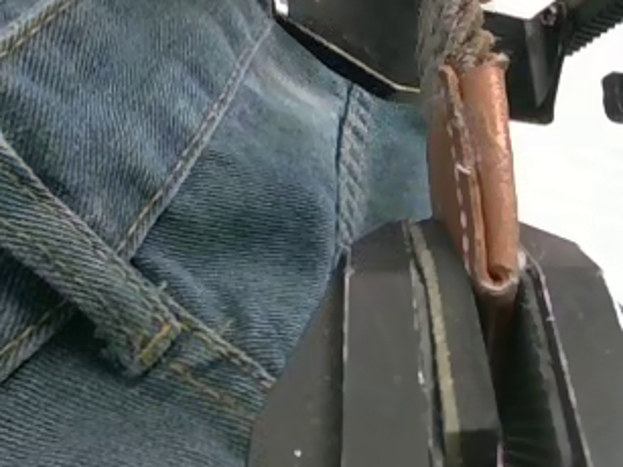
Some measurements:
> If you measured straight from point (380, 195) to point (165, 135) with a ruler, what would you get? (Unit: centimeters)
7.6 centimeters
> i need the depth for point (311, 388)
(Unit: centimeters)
6.7 centimeters
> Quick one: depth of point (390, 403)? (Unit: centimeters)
6.3 centimeters
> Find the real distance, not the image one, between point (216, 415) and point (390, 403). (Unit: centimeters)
9.8 centimeters
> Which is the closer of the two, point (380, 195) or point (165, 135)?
Point (165, 135)
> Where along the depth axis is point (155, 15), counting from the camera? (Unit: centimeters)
18.5 centimeters
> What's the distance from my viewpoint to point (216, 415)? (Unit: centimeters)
15.5 centimeters
